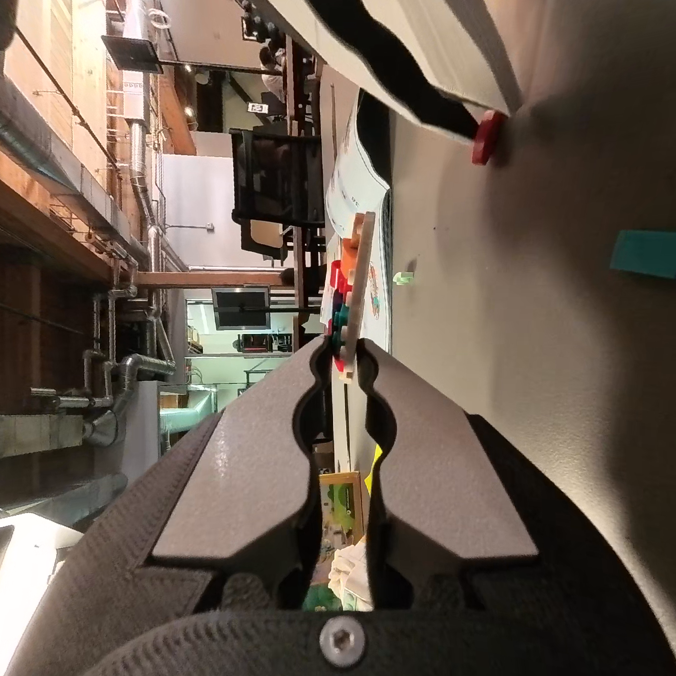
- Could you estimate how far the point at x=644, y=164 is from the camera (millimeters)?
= 83
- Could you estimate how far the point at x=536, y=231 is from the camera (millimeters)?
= 118
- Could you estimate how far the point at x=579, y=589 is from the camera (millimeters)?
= 54
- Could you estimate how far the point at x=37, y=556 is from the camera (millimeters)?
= 602
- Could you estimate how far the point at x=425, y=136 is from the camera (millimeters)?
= 212
